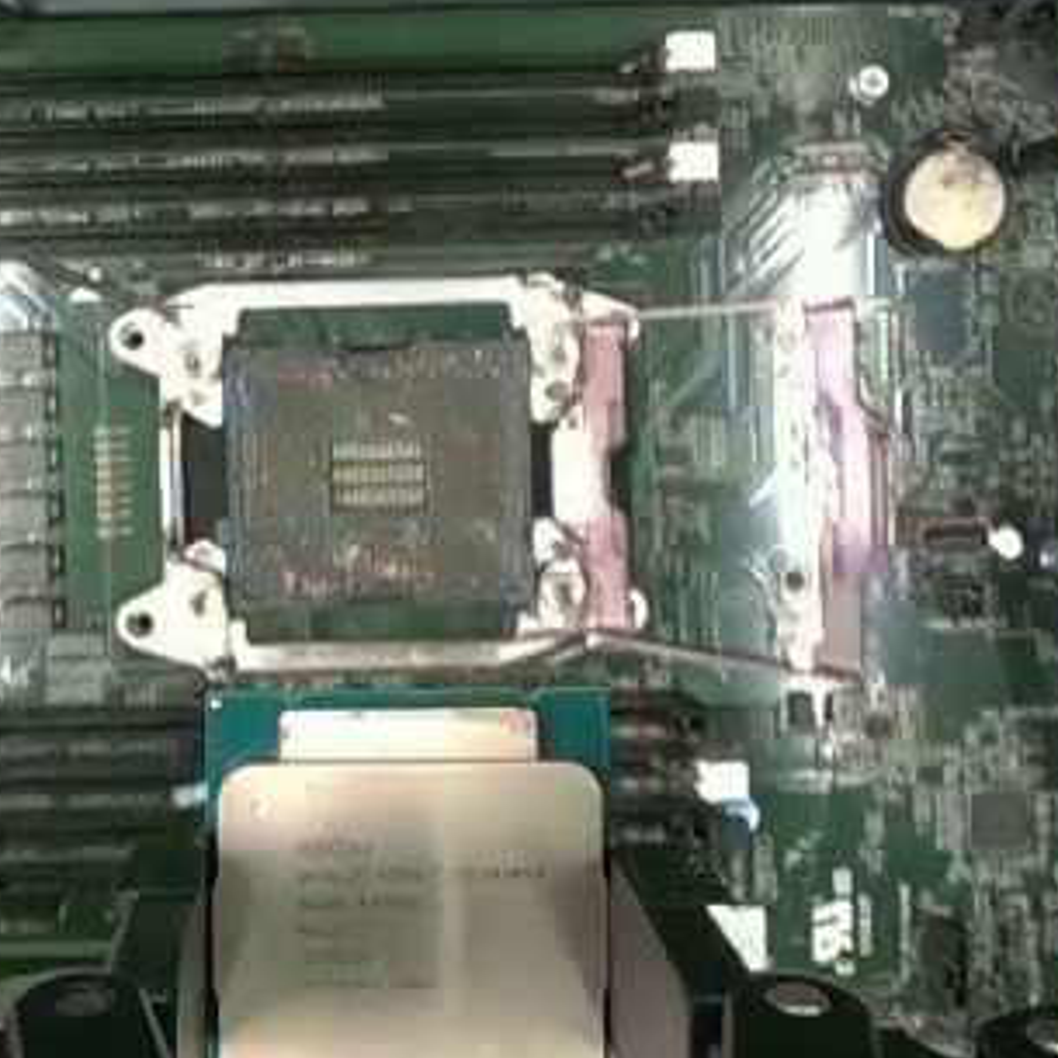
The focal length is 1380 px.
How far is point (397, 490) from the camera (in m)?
0.267
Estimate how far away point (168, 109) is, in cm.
27.0
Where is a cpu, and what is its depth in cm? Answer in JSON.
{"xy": [404, 948], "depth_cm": 14.6}
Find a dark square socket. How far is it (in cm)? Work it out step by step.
Location: (369, 473)
Edges: (230, 476), (529, 471)
Span in the image = √((529 − 230)² + (476 − 471)²) = 299 px
Physical span ≈ 5.8 cm
Distance = focal length × physical span ÷ span in the image = 1380 × 5.8 ÷ 299 = 26.8 cm
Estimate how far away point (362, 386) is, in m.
0.267
